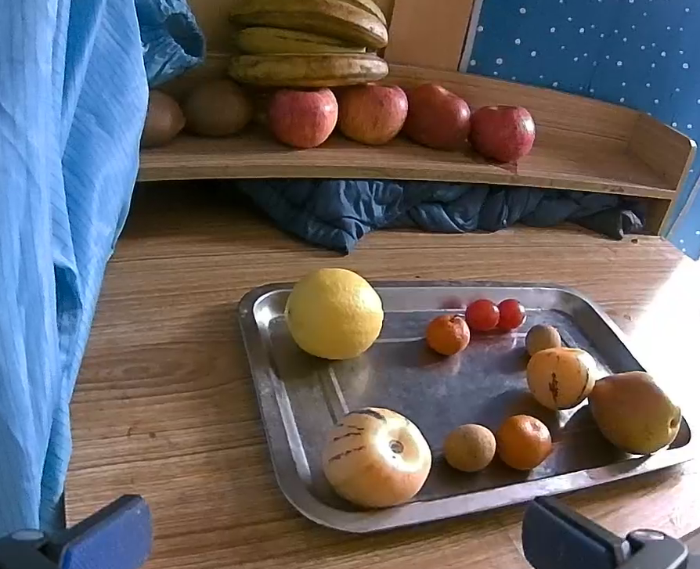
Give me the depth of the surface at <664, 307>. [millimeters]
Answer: 532 mm
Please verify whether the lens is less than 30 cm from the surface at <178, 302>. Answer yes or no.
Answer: no
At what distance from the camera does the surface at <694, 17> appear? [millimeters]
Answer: 619 mm
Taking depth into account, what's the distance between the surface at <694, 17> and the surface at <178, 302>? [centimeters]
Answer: 72.8 cm
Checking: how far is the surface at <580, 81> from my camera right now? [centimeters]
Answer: 66.8 cm
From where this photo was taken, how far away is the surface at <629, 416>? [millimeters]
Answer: 323 mm
